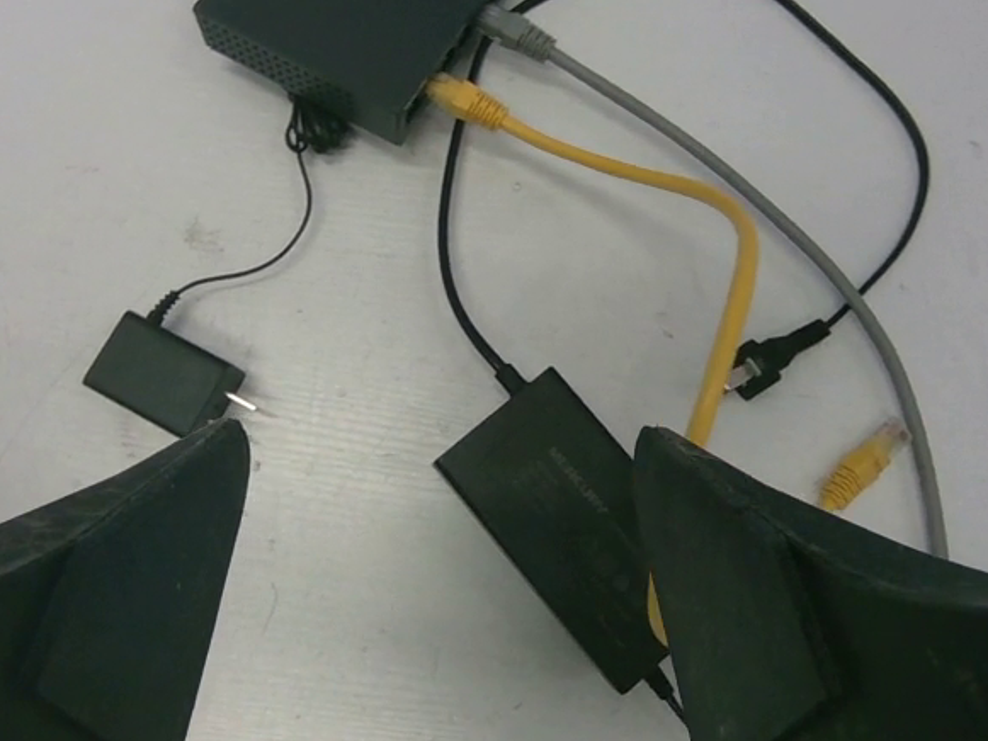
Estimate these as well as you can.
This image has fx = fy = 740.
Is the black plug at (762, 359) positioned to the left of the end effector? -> No
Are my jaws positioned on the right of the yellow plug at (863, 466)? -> No
